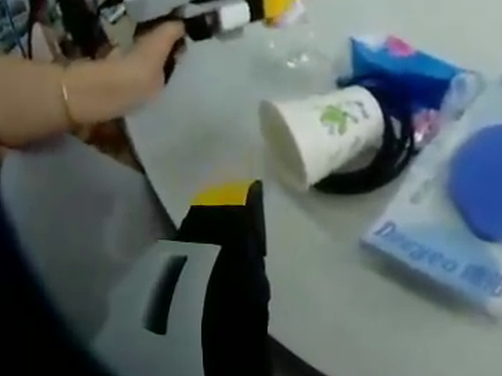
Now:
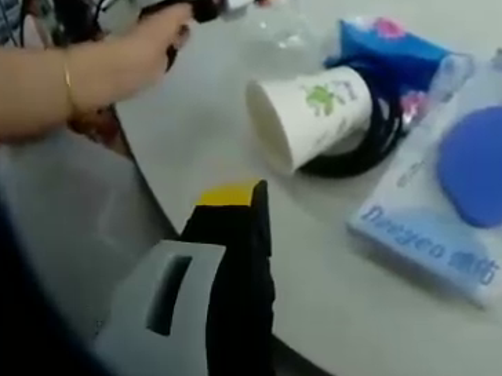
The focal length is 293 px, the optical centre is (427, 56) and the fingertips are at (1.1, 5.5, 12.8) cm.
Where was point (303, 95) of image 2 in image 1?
[317, 114]
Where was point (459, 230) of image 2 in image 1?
[472, 245]
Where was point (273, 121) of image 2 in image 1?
[288, 140]
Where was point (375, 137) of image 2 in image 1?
[388, 154]
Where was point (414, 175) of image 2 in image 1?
[426, 191]
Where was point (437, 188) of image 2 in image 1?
[450, 203]
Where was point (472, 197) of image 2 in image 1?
[483, 212]
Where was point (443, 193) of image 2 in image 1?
[455, 208]
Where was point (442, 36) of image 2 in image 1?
[451, 52]
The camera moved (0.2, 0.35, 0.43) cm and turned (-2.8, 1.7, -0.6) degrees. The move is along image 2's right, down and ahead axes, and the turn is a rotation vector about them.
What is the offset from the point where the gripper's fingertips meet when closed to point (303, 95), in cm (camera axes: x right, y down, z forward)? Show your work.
Match in image 1: (317, 114)
Lens distortion: small
Corrected for the turn = (317, 114) rotated by (2.8, -1.7, 0.6) degrees = (307, 99)
Shift in x = 307 - 303 = 4 px, too small to triangulate
Depth by eye: about 18.1 cm
Right of the camera: about -8.3 cm
Down from the camera: about 2.6 cm
Offset = (right, down, depth) - fingertips = (-8.3, 2.6, 18.1) - (1.1, 5.5, 12.8) = (-9.4, -2.9, 5.3) cm
Would the fingertips close on that exact spot? no
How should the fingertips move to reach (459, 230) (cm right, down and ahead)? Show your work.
Match in image 1: (472, 245)
Lens distortion: too large to triangulate
Depth by eye: about 15.8 cm
Right of the camera: about 2.0 cm
Down from the camera: about 10.9 cm
Offset = (right, down, depth) - fingertips = (2.0, 10.9, 15.8) - (1.1, 5.5, 12.8) = (0.9, 5.4, 3.0) cm
Would the fingertips close on that exact spot? no
